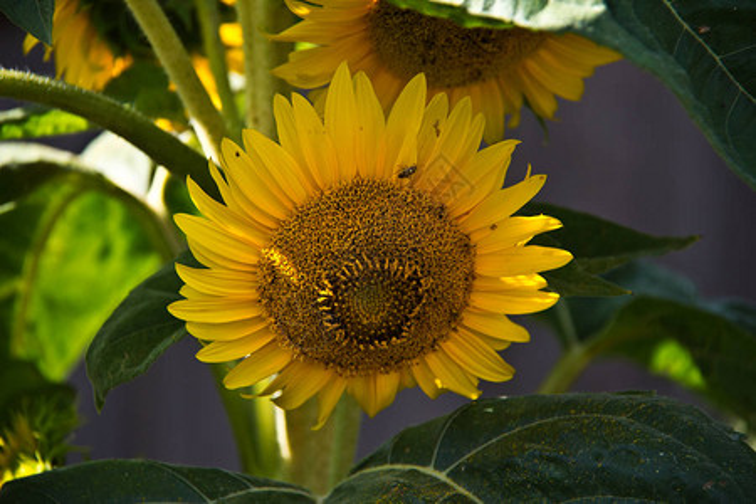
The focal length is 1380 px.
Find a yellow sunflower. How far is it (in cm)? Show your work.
Pixel: (363, 252)
Opposite edges: (182, 289), (555, 219)
Size in pixels = √((555 − 182)² + (289 − 219)²) = 380 px
True size ≈ 18.5 cm
Distance from the camera = focal length × true size ÷ size in pixels = 1380 × 18.5 ÷ 380 = 67.2 cm
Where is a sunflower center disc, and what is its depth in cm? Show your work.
Pixel: (367, 278)
Opposite edges: (264, 306), (472, 247)
Size in pixels = √((472 − 264)² + (306 − 247)²) = 216 px
True size ≈ 10.5 cm
Distance from the camera = focal length × true size ÷ size in pixels = 1380 × 10.5 ÷ 216 = 67.1 cm
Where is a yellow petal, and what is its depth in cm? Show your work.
Pixel: (343, 120)
Opposite edges: (340, 64), (346, 180)
Size in pixels = √((346 − 340)² + (180 − 64)²) = 116 px
True size ≈ 5.5 cm
Distance from the camera = focal length × true size ÷ size in pixels = 1380 × 5.5 ÷ 116 = 65.4 cm
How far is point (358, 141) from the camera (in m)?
0.660
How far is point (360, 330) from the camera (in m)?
0.675
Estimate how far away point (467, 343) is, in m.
0.682
